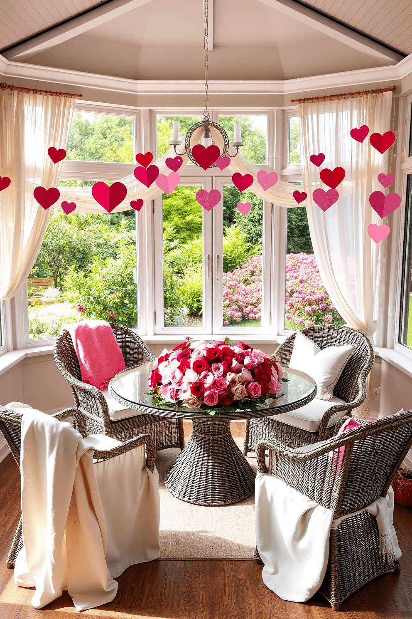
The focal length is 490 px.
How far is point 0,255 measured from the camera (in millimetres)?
3566

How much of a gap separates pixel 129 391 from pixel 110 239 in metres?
1.84

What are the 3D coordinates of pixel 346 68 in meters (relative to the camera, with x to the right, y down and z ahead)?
(1.10, -1.89, 3.83)

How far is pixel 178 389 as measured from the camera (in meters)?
2.50

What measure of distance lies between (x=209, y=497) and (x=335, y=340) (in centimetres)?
149

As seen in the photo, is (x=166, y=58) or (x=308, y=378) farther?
(x=166, y=58)

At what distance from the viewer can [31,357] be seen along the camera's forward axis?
12.7 feet

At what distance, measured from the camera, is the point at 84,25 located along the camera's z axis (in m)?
3.53

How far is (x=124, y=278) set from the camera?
14.0 ft

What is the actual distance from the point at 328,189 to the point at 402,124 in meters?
0.70

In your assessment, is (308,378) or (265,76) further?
(265,76)

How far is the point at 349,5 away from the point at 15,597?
155 inches

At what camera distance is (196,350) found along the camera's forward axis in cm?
262

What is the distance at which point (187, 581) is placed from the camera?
2.25 metres

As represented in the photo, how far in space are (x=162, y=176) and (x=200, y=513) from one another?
2.53 m

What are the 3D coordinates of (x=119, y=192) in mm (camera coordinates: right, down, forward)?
(-666, -895, 3748)

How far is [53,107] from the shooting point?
3.68m

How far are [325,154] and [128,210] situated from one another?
1.71 m

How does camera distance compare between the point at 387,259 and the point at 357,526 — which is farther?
the point at 387,259

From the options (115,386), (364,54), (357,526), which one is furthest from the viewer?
(364,54)

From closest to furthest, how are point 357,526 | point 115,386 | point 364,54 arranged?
point 357,526 → point 115,386 → point 364,54

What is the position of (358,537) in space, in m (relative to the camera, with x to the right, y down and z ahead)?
(0.67, 1.00, 2.13)

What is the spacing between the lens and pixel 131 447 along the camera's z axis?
229 cm
